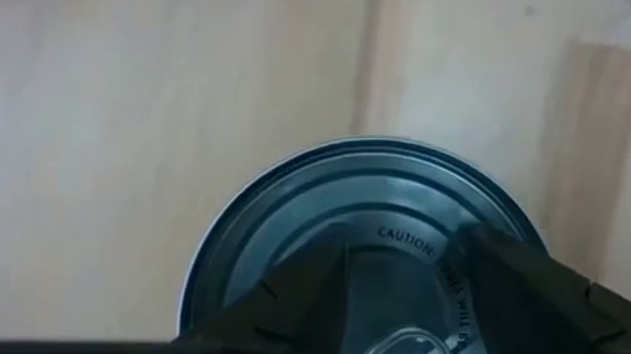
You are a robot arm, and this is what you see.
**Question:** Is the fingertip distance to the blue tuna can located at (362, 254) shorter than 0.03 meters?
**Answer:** Yes.

